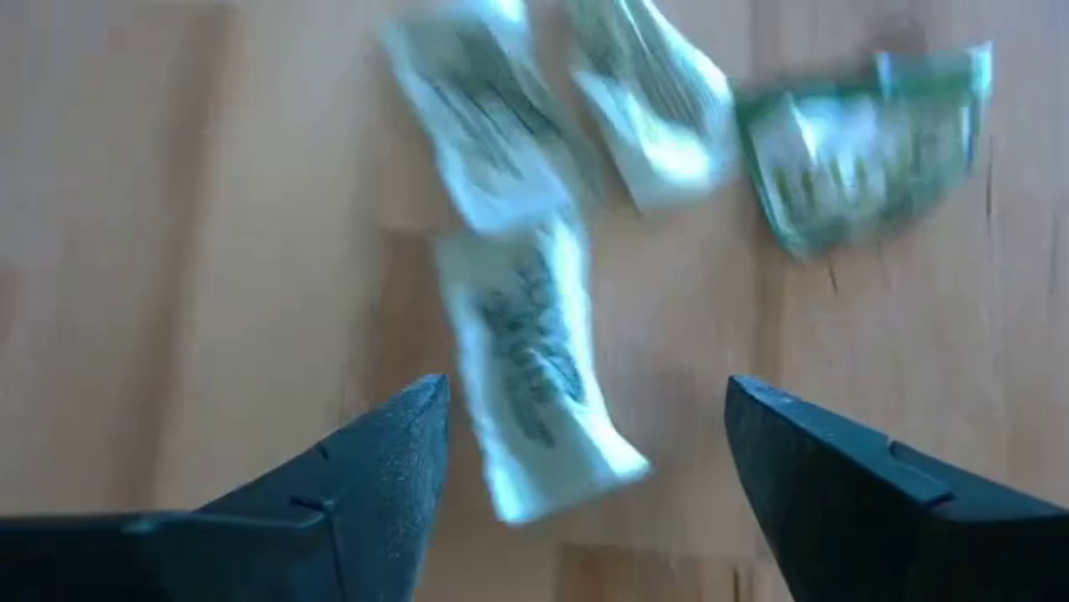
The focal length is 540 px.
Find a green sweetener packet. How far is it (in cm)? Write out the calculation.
Position in the image: (859, 141)
Endpoints: (754, 183), (983, 114)
Apparent size = √((983 - 754)² + (183 - 114)²) = 239 px
Real size ≈ 5.2 cm
Distance from the camera = focal length · real size / apparent size = 540 · 5.2 / 239 = 11.7 cm
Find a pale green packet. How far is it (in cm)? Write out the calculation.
Position in the image: (655, 89)
Endpoints: (597, 118), (712, 62)
Apparent size = √((712 - 597)² + (118 - 62)²) = 128 px
Real size ≈ 3.0 cm
Distance from the camera = focal length · real size / apparent size = 540 · 3.0 / 128 = 12.7 cm
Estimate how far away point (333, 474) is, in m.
0.07
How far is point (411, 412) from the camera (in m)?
0.09
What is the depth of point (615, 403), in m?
0.12
